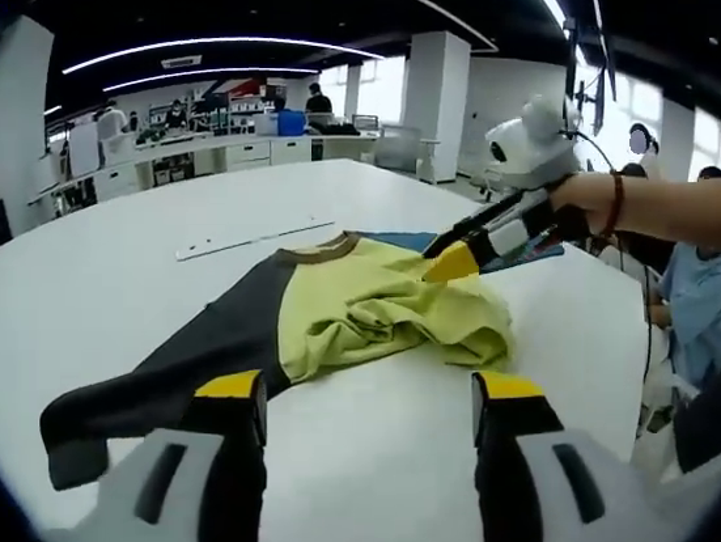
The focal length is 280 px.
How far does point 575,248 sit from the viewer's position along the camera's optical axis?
1.704 ft

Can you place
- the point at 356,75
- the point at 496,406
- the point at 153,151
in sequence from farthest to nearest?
1. the point at 356,75
2. the point at 153,151
3. the point at 496,406

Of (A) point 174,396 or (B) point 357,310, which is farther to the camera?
(B) point 357,310

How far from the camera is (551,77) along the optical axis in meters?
3.001

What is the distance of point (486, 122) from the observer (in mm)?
4299

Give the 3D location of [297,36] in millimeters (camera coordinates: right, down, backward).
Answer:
(-1244, -4473, -3769)

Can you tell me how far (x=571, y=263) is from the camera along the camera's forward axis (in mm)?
450

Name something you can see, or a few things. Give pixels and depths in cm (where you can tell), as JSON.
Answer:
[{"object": "white table", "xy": [79, 279]}, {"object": "thin white strip", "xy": [255, 233], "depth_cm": 45.2}]

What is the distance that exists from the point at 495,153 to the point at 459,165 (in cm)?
542.0

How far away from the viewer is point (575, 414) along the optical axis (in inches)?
6.98

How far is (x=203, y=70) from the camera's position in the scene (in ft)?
14.157

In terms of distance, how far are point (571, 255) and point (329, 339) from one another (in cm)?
56.0

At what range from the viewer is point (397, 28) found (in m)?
3.401

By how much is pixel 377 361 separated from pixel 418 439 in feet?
0.274

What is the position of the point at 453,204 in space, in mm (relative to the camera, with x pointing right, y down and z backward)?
(244, -172, -684)

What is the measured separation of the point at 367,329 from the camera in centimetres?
26.2

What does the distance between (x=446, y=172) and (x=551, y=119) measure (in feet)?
15.608

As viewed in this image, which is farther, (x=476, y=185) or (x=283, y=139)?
(x=476, y=185)
